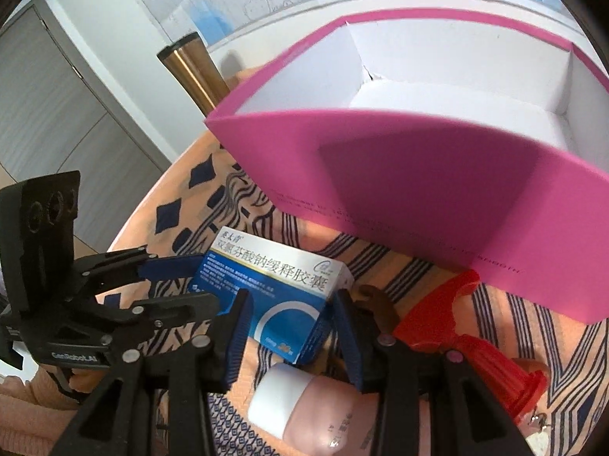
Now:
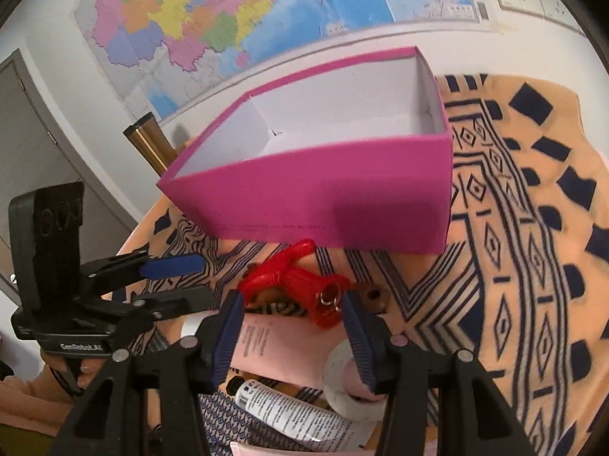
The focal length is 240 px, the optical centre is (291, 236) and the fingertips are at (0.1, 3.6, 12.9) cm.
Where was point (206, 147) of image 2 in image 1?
[281, 77]
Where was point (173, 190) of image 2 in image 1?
[226, 131]
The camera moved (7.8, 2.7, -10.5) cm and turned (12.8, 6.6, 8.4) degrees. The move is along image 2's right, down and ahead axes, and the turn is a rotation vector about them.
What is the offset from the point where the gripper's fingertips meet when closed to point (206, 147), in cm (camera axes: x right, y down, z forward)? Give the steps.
Same point in image 1: (281, 77)
Lens distortion: too large to triangulate
Estimated depth ≈ 30.5 cm
Right of the camera ≈ -12.0 cm
Down from the camera ≈ -12.4 cm
Offset = (right, down, depth) − fingertips = (-12.0, -12.4, 30.5) − (0.1, 3.6, 12.9) = (-12.1, -16.0, 17.6) cm
If I closed now, would that point be between the fingertips? no
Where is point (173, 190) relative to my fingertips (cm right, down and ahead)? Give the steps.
Same point in image 1: (226, 131)
Lens distortion: too large to triangulate
Estimated depth ≈ 23.6 cm
Right of the camera ≈ -12.9 cm
Down from the camera ≈ -5.0 cm
Offset = (right, down, depth) − fingertips = (-12.9, -5.0, 23.6) − (0.1, 3.6, 12.9) = (-13.0, -8.6, 10.7) cm
If I closed now, would that point be between the fingertips? no
